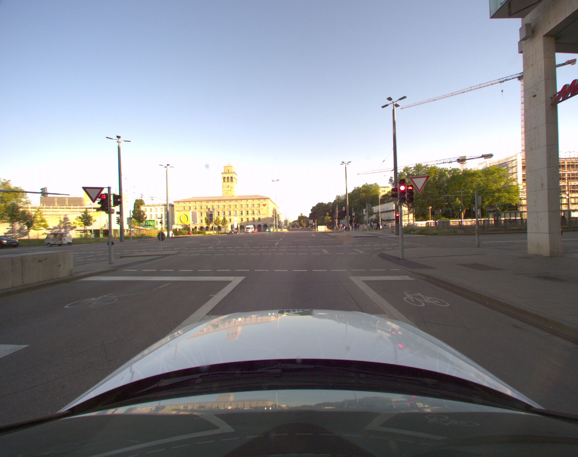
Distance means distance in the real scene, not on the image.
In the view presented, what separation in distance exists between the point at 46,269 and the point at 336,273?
27.6 ft

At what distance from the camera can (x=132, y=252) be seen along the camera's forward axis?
15.5m

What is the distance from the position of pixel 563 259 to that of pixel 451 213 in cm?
8493

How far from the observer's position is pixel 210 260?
10.3 m

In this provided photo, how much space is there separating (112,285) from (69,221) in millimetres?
78722

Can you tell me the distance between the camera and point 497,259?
8813mm

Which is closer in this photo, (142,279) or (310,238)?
(142,279)

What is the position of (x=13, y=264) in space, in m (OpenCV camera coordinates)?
(-6.89, 0.90, 5.33)

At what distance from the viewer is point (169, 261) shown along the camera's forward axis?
1013 centimetres

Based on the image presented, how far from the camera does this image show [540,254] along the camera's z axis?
30.9 feet

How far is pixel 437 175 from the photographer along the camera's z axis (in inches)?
2947

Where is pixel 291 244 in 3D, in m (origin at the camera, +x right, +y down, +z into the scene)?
(-0.14, 1.42, 18.46)

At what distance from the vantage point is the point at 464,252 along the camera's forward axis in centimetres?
1091

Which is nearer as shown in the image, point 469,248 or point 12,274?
point 12,274

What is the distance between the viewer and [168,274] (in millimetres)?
7275

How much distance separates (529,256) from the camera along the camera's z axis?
9.14m

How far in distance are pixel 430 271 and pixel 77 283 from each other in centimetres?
1045

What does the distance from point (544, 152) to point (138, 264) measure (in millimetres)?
17875

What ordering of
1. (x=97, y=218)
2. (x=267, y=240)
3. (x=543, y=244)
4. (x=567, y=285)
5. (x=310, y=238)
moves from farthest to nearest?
(x=97, y=218) > (x=310, y=238) > (x=267, y=240) > (x=543, y=244) > (x=567, y=285)

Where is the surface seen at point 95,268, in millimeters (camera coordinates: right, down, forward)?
(-7940, 1638, 8714)

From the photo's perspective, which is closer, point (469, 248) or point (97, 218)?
point (469, 248)

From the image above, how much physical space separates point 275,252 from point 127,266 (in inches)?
279

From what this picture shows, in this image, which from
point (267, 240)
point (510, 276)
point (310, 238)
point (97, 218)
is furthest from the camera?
point (97, 218)
